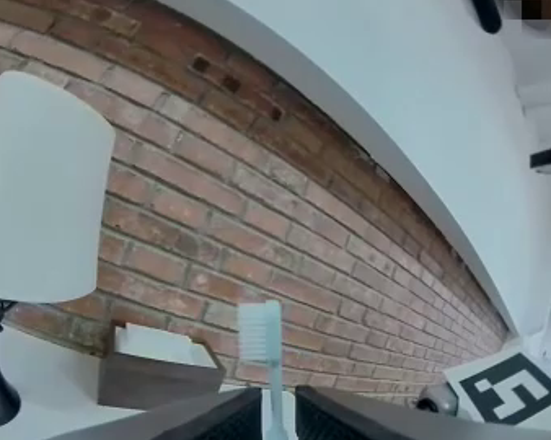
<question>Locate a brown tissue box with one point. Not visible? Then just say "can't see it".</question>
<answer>(157, 364)</answer>
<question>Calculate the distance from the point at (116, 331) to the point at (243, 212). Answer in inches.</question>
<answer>13</answer>
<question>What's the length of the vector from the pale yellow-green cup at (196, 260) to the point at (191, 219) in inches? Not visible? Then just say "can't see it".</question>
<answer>can't see it</answer>
